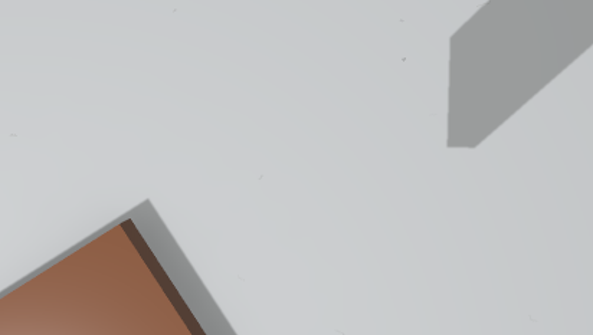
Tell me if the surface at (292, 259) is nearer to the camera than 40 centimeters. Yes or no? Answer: yes
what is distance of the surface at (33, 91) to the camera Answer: 23.4 centimeters
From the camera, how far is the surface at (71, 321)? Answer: 22.9 centimeters
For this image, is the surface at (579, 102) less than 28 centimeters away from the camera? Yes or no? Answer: yes
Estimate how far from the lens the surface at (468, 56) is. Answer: 22.2 centimeters
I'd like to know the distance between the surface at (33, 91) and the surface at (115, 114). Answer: 2.1 centimeters
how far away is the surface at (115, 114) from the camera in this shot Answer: 23.3 centimeters
